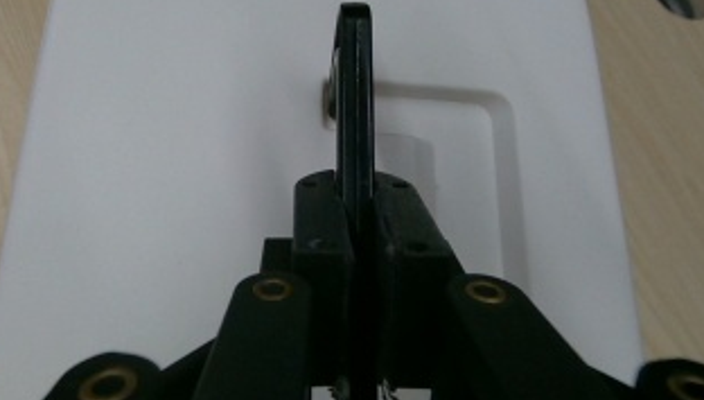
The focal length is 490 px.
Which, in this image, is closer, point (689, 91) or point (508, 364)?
point (508, 364)

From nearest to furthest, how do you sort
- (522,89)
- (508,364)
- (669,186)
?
(508,364), (522,89), (669,186)

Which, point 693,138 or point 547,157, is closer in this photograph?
point 547,157

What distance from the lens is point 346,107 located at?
101mm

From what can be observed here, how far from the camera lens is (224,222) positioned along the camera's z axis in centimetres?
11.4

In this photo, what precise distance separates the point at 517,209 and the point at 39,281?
0.387 feet

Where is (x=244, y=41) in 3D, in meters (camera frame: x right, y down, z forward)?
(-0.030, -0.044, 0.133)

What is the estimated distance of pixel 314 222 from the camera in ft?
0.28

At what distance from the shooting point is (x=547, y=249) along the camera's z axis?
5.31 inches

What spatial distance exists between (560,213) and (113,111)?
0.394 ft

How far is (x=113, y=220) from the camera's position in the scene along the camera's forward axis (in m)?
0.10

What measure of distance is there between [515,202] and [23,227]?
12.2 cm

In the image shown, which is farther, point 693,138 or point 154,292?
point 693,138

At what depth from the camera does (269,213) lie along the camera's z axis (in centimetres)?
12.0

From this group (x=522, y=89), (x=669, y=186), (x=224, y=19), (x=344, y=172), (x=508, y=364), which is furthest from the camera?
(x=669, y=186)

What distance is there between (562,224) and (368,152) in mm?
69

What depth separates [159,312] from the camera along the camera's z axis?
0.334 feet

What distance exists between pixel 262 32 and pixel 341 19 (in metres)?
0.04

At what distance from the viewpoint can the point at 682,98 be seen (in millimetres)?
339

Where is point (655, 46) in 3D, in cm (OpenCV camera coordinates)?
(20.4, -10.5, 34.7)

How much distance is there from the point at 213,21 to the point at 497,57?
0.286 feet

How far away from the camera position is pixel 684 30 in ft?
1.17

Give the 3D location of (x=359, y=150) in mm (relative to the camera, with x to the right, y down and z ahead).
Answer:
(1, -10, 97)
